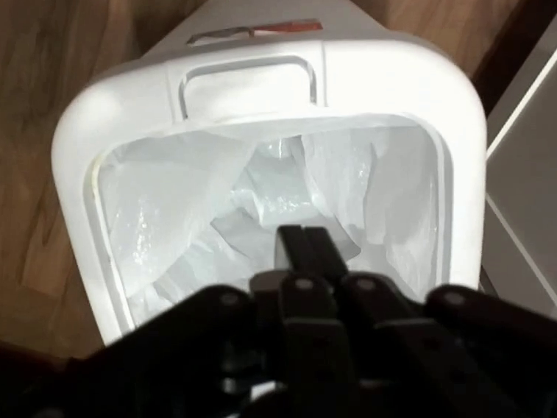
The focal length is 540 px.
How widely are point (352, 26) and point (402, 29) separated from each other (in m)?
0.476

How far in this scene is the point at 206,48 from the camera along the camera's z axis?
13.98 inches

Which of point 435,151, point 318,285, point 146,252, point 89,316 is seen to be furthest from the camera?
point 89,316

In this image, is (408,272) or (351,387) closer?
(351,387)

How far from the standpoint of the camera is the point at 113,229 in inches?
16.15

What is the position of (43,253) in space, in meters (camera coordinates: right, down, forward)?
(-0.520, 0.099, 1.139)

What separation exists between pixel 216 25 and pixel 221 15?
80 mm

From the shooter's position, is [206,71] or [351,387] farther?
[206,71]

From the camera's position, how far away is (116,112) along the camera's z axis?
1.160ft

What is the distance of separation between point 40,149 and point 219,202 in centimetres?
75.7

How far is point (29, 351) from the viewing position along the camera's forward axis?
1.292 m

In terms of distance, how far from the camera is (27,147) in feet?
3.321

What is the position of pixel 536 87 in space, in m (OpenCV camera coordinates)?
(0.335, -0.160, 0.763)

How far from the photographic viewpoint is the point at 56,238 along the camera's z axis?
3.678ft

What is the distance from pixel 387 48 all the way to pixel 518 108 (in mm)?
506

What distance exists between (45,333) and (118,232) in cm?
99.8

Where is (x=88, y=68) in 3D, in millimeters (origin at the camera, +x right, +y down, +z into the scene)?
(-340, -252, 936)

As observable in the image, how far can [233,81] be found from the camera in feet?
1.133

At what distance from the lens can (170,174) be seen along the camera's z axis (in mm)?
381

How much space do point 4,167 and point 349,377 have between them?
3.617ft

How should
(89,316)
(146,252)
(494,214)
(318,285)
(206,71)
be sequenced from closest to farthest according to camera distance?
(318,285)
(206,71)
(146,252)
(494,214)
(89,316)

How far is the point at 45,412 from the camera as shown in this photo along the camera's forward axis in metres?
0.082

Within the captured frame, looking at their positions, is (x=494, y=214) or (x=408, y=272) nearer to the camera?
(x=408, y=272)
